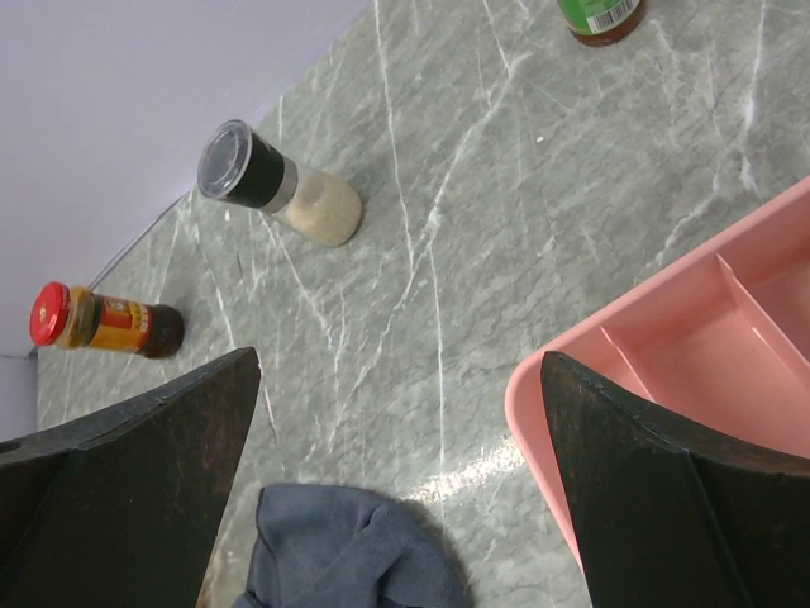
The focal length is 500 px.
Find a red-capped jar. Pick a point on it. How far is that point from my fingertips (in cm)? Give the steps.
Where the fingertips would meet: pixel (396, 363), depth: about 14.9 cm
Red-capped jar: pixel (71, 317), depth: about 48.5 cm
Forward = object depth - fingertip depth = 48.5 - 14.9 = 33.6 cm
Right of the fingertips: about -33.2 cm
Down from the fingertips: about -0.3 cm
Straight-line distance = sqrt(forward^2 + right^2 + down^2) = sqrt(33.6^2 + (-33.2)^2 + (-0.3)^2) = 47.2 cm
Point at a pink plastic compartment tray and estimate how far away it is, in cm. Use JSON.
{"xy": [706, 341], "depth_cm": 27.9}
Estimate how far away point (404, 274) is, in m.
0.416
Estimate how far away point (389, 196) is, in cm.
44.4
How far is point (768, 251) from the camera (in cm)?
23.3
